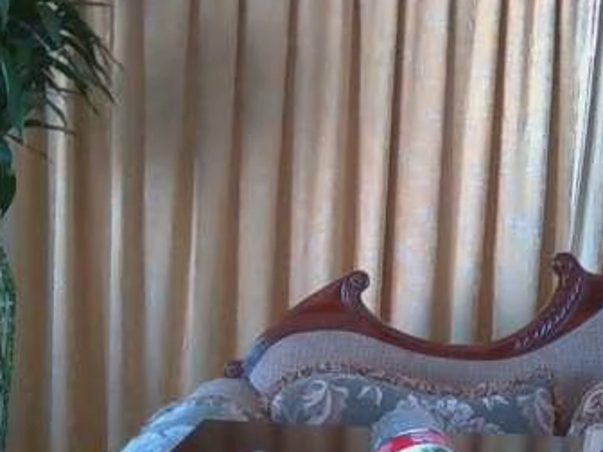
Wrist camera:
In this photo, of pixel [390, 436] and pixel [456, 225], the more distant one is pixel [456, 225].
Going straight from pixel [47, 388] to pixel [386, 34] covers 1.67 m.
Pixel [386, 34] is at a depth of 2.41 m.
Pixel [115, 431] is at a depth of 2.50 m.
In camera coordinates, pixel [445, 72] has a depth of 2.39 m.
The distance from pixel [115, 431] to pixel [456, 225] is 1.38 m.
